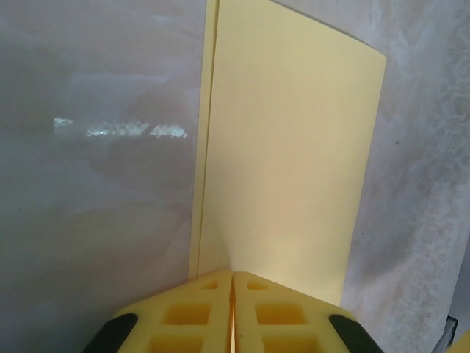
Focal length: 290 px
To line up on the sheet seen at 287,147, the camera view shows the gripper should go up.
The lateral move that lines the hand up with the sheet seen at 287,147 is 1.9 centimetres right.
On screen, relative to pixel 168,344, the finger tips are higher.
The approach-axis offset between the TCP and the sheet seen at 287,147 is 2.5 centimetres.
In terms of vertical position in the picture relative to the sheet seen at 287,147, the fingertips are further down.
